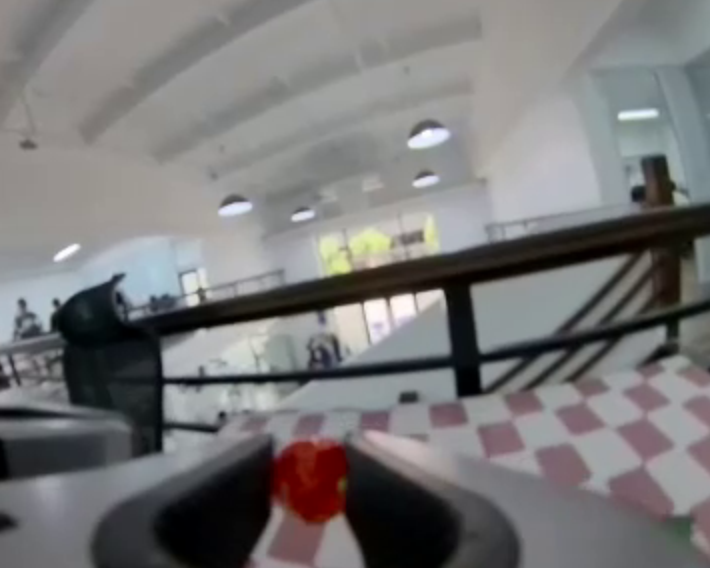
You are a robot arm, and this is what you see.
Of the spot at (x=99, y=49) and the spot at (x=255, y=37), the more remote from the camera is the spot at (x=255, y=37).
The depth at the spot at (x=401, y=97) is 511 cm.
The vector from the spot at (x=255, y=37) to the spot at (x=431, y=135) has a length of 251 cm.
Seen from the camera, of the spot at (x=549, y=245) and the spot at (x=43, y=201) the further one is the spot at (x=43, y=201).
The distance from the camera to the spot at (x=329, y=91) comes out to 441 cm.
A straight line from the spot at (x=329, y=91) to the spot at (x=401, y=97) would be 148 cm long.
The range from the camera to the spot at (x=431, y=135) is 379 cm.
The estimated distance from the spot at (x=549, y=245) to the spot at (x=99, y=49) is 416 cm.
